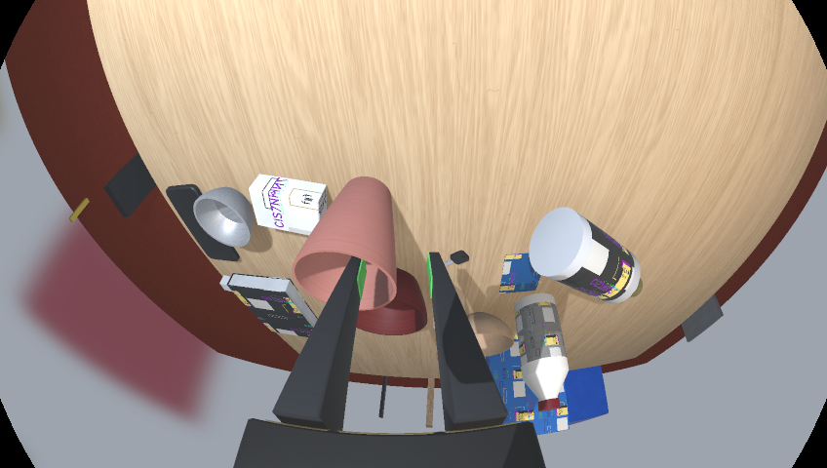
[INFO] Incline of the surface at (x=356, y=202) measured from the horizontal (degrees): 81°
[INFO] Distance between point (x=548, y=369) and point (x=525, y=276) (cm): 12.6 cm
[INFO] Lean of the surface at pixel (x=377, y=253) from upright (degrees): 6°
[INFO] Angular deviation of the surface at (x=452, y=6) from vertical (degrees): 90°
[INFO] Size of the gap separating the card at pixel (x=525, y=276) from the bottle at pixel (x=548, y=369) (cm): 1.1 cm
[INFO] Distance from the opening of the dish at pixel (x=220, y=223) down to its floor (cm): 2.7 cm
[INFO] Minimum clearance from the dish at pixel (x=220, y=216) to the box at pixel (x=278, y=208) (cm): 0.9 cm
